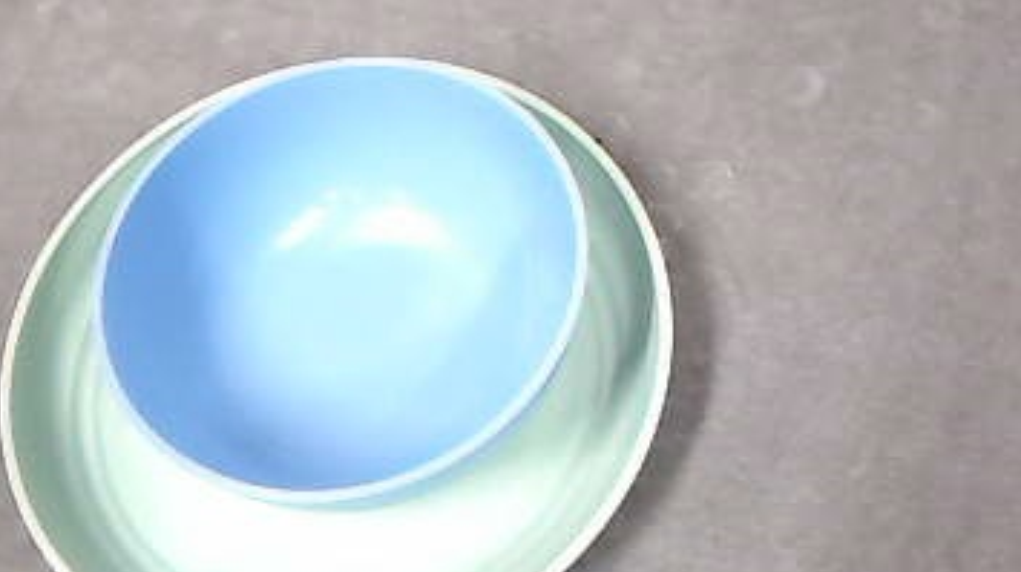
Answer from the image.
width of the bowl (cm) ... 13.5
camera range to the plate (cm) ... 37.1
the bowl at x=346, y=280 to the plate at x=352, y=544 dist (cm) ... 8.9
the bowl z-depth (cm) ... 41.1
